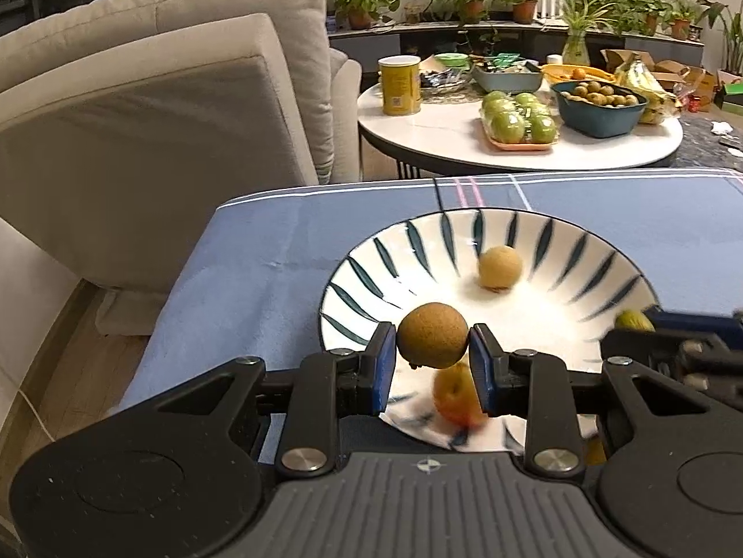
<question>Estimate the camera's range to the yellow can. Answer in a sentence.</question>
<answer>The distance between the lens and the yellow can is 33.7 inches.</answer>
<question>Where along the depth axis is the striped ceramic bowl, counting from the camera? Answer in a sentence.</question>
<answer>The striped ceramic bowl sits 10.3 inches from the camera.</answer>
<question>What's the minimum gripper opening that fits around the yellow can? Answer in a sentence.</question>
<answer>The yellow can has a width of 3.1 inches.</answer>
